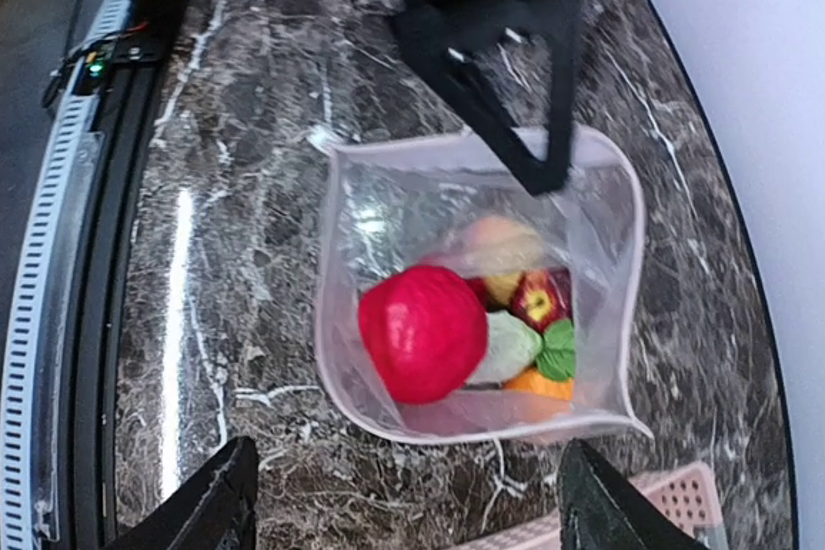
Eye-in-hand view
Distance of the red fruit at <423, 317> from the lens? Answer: Around 24.6 centimetres.
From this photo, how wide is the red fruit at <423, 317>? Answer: Around 6.5 centimetres.
